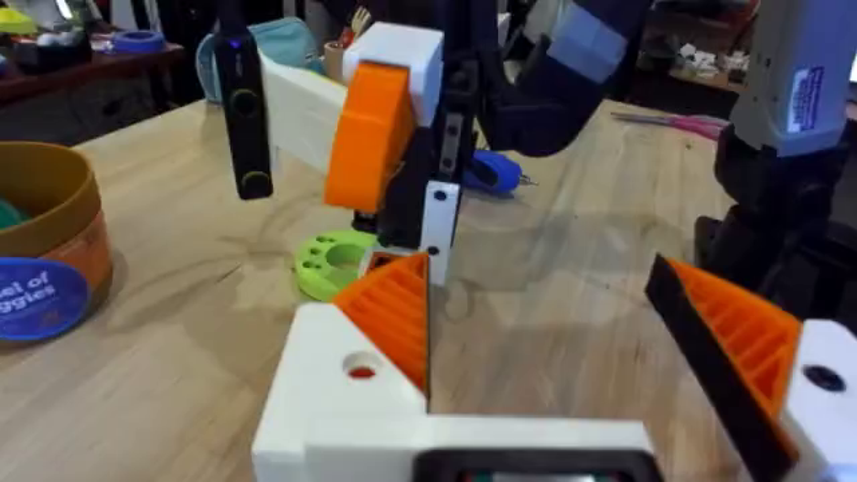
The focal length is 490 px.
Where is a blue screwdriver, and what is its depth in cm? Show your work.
Position in the image: (496, 176)
Opposite edges: (495, 195), (506, 157)
Apparent size = √((506 - 495)² + (195 - 157)²) = 40 px
Real size ≈ 4.5 cm
Distance from the camera = focal length × real size / apparent size = 490 × 4.5 / 40 = 55.1 cm
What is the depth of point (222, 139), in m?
0.632
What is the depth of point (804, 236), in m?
0.400
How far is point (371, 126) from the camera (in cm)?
17.0
